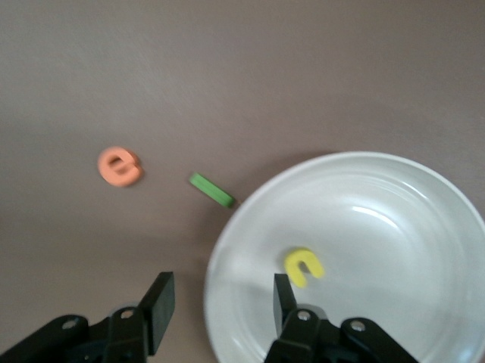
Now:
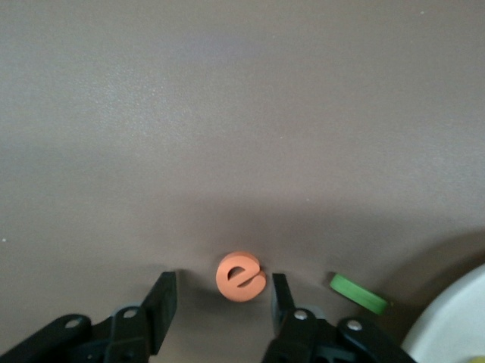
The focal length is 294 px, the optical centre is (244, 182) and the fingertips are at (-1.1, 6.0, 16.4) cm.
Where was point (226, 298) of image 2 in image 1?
[108, 182]
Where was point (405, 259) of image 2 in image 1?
[252, 168]
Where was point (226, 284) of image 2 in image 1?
[108, 171]
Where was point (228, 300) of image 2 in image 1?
[110, 184]
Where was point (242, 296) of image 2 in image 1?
[121, 182]
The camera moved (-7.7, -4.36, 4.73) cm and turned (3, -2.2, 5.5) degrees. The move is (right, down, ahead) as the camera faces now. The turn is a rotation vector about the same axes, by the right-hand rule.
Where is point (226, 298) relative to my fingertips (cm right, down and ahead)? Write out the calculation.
Same point in image 1: (108, 182)
Lens distortion: small
Without the rotation = (108, 182) rotated by (-3, 2.2, -5.5) degrees = (122, 210)
Parallax in x = 122 - 226 = -104 px
Pixels from centre = 122 - 244 = -122 px
Depth = (focal length × move right - pixels from centre × move ahead) / parallax = (294 × (-7.7) - (-122) × 4.73) / (-104) = (-2263.8 - (-577.06)) / (-104) = -1686.74 / (-104) = 16.2 cm
Right of the camera = (x - centre x) × depth / focal length = (226 - 244) × 16.2 / 294 = -1.0 cm
Down from the camera = (y - centre y) × depth / focal length = (298 - 182) × 16.2 / 294 = 6.4 cm
From the fingertips = (right, down, depth) - fingertips = (-1.0, 6.4, 16.2) - (-1.1, 6.0, 16.4) = (0.1, 0.4, -0.2) cm
Is that point where the fingertips would close? yes
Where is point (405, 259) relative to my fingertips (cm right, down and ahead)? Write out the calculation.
Same point in image 1: (252, 168)
Lens distortion: small
Without the rotation = (252, 168) rotated by (-3, 2.2, -5.5) degrees = (263, 182)
Parallax in x = 263 - 405 = -142 px
Pixels from centre = 263 - 244 = 19 px
Depth = (focal length × move right - pixels from centre × move ahead) / parallax = (294 × (-7.7) - 19 × 4.73) / (-142) = (-2263.8 - 89.87) / (-142) = -2353.67 / (-142) = 16.6 cm
Right of the camera = (x - centre x) × depth / focal length = (405 - 244) × 16.6 / 294 = 9.1 cm
Down from the camera = (y - centre y) × depth / focal length = (259 - 182) × 16.6 / 294 = 4.3 cm
From the fingertips = (right, down, depth) - fingertips = (9.1, 4.3, 16.6) - (-1.1, 6.0, 16.4) = (10.2, -1.7, 0.2) cm
Is that point where the fingertips would close? no
